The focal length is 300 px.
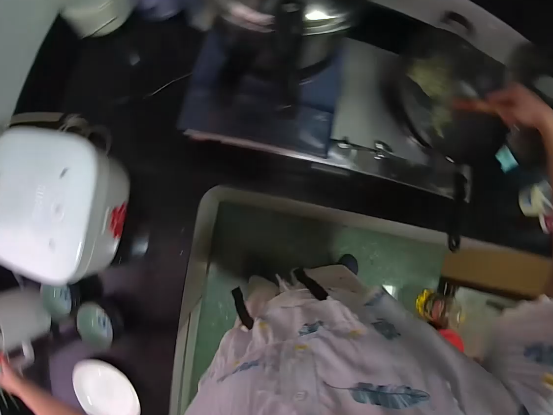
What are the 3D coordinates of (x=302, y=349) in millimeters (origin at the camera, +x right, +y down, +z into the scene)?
(30, 161, 319)

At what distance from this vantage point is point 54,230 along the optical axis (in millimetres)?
444

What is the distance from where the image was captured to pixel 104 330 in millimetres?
584

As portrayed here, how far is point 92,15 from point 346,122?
2.575ft

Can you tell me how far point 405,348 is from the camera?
251 millimetres

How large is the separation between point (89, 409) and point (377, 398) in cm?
80.5

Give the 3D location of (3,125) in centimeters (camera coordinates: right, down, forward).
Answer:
(-76.7, -24.1, 56.8)

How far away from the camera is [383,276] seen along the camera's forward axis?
5.259 feet

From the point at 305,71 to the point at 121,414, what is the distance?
3.135 feet

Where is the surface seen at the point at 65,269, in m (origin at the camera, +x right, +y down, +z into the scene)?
(-0.393, 0.111, 0.455)

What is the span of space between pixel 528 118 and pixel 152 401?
1007 mm

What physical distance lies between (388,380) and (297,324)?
19.0 centimetres

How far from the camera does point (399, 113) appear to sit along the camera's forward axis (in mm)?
732

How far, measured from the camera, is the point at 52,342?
0.747 meters

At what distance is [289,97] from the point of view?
40.0 cm

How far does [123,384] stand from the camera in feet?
1.977

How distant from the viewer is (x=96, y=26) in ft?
2.140
